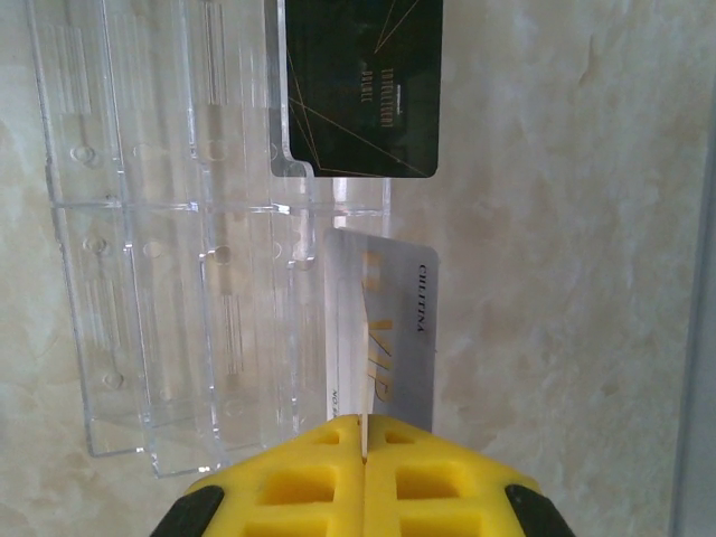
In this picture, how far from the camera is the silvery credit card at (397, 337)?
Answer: 0.121 metres.
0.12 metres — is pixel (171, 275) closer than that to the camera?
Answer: No.
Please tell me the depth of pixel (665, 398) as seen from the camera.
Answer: 0.354 metres.
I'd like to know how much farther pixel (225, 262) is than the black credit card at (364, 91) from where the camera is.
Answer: 0.088 metres.
